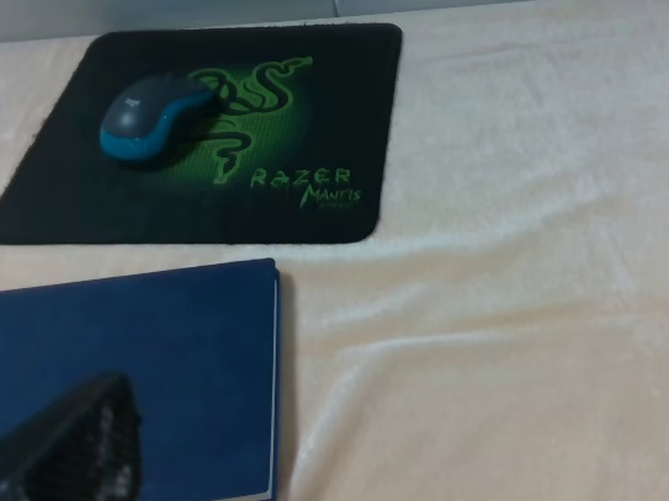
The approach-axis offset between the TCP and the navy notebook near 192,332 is 27.9 cm.
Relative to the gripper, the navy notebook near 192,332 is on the left.
